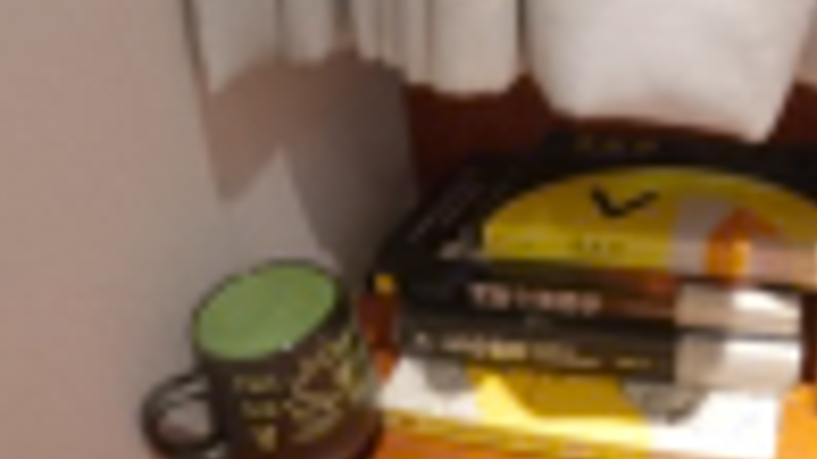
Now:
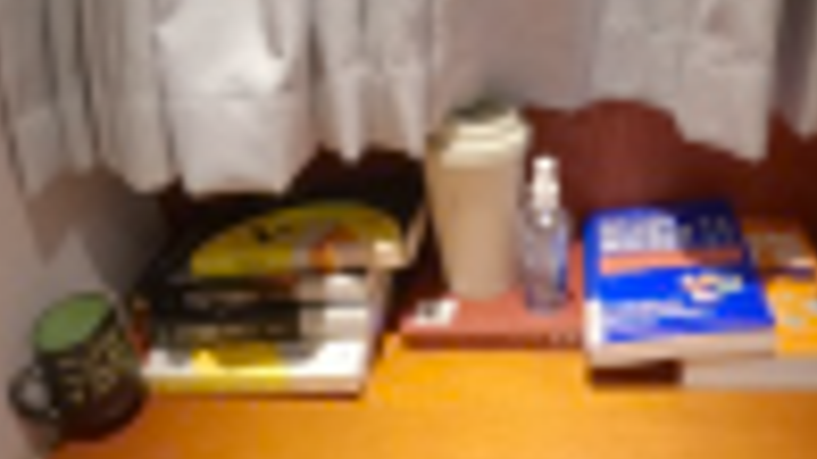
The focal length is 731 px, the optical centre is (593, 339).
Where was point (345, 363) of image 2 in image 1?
[751, 430]
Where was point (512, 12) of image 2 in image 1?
out of view
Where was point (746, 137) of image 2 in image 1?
out of view
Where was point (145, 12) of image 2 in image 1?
out of view
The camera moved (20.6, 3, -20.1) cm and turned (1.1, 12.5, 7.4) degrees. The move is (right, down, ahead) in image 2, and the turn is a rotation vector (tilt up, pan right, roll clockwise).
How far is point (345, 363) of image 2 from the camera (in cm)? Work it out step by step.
Same point in image 1: (751, 430)
Lens distortion: too large to triangulate
Estimated depth ≈ 56.6 cm
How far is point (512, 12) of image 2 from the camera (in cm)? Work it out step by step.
Same point in image 1: out of view, so can't triangulate
Estimated depth ≈ 51.6 cm
